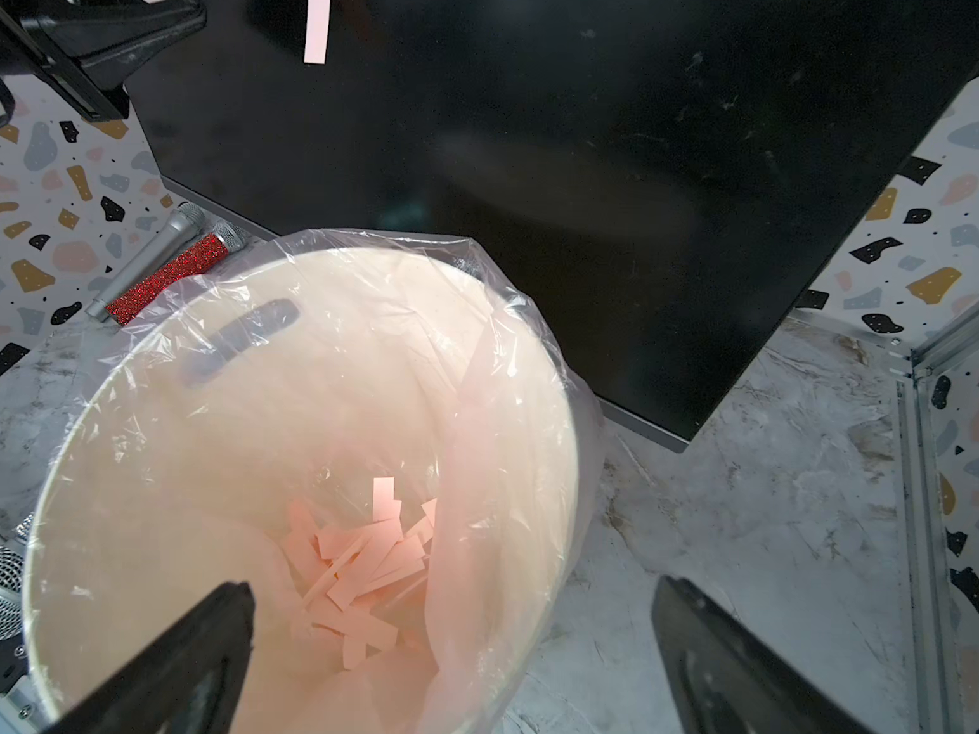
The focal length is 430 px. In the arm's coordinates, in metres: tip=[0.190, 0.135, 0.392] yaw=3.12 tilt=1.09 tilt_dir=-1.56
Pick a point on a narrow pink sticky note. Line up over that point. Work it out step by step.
Narrow pink sticky note: pixel (383, 534)
Spot straight below the gripper: (470, 642)
Gap right in the image: about -0.082 m
Gap up in the image: about 0.092 m
Image right, in the arm's axes = (cos(yaw), sin(yaw)) = (cos(3.12), sin(3.12)) = (-1.000, 0.022)
Image up, in the arm's axes = (-sin(yaw), cos(yaw)) = (-0.022, -1.000)
Move = gap right * image right + gap up * image up = -0.082 * (-1.000, 0.022) + 0.092 * (-0.022, -1.000) = (0.080, -0.094) m
New position = tip + move = (0.190, 0.135) + (0.080, -0.094) = (0.270, 0.041) m
Distance to move = sqrt(0.080^2 + (-0.094)^2) = 0.123 m
Lined up already (within 0.02 m)? 0.123 >= 0.02, so no
